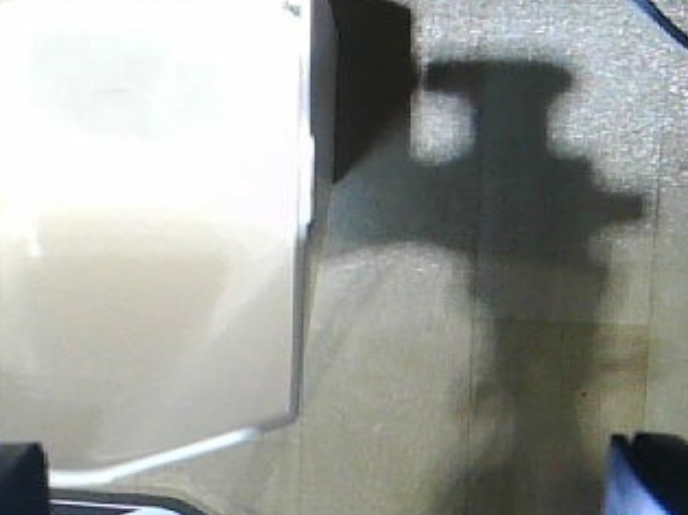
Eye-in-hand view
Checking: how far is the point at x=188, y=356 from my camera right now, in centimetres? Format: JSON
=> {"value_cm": 46.3}
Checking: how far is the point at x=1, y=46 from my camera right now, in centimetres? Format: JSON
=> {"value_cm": 66.3}
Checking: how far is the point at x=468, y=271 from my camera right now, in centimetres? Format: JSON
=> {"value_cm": 78.9}
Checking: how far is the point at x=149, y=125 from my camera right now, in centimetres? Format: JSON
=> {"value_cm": 73.3}
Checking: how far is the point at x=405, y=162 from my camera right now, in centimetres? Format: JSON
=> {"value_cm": 78.3}
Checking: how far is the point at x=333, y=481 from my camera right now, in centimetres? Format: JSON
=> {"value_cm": 81.6}
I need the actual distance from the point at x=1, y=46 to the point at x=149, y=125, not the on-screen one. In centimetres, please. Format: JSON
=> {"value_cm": 11.2}
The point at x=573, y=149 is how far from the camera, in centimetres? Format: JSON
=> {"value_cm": 77.5}
